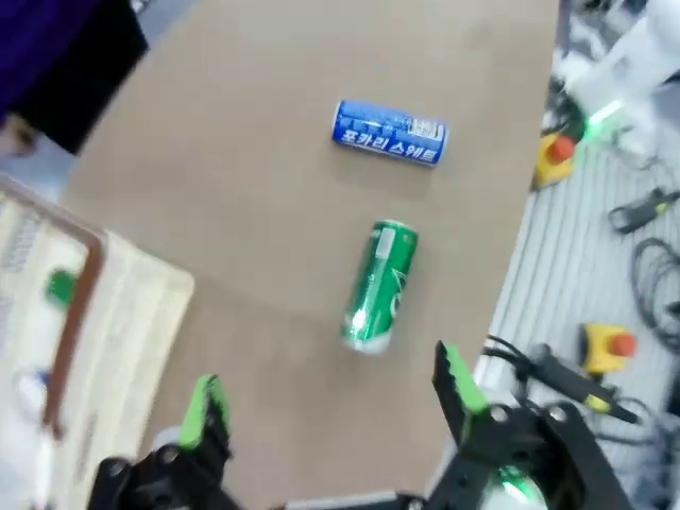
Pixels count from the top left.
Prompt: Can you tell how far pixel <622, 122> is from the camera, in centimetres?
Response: approx. 57 centimetres

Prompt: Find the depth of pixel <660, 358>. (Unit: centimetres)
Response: approx. 56 centimetres

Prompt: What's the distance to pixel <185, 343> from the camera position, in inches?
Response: approx. 16 inches

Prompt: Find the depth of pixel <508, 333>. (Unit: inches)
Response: approx. 22 inches

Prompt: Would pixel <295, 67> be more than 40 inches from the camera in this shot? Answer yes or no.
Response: no

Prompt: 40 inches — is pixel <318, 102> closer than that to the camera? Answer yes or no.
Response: yes

